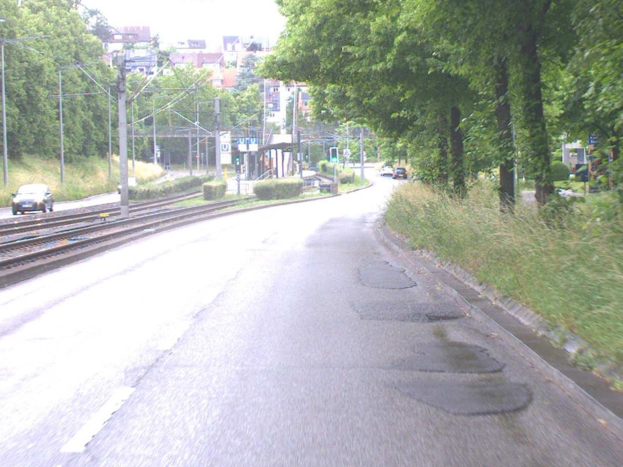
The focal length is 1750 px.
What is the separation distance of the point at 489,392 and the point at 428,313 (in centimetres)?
769

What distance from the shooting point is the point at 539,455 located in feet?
33.1

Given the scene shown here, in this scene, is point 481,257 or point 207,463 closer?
point 207,463

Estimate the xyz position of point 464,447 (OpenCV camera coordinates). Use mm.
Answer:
(887, 1231, 10125)

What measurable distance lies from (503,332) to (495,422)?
248 inches

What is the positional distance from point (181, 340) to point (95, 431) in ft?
20.3

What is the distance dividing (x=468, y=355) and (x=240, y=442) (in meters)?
5.51

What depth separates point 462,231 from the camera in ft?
94.7

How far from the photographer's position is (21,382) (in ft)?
44.3

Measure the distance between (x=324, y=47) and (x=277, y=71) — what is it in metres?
1.58

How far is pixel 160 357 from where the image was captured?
49.8 ft

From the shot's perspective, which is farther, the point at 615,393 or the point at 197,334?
the point at 197,334

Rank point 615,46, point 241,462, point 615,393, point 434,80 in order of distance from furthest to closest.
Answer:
point 434,80
point 615,46
point 615,393
point 241,462

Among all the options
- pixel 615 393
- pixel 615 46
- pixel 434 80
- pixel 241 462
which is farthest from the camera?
pixel 434 80

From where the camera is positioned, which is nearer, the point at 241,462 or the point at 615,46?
the point at 241,462

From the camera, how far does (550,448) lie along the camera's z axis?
1046cm

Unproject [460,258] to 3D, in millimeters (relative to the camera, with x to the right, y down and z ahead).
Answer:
(2479, 413, 29126)

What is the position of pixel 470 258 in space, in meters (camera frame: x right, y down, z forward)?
(2.55, 0.39, 27.97)

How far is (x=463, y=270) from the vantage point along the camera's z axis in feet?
90.6

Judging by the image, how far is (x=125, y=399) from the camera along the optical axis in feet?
40.1

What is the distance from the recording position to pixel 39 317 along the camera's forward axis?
19.8 meters

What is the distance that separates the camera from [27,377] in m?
13.8

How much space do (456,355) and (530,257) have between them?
4712mm
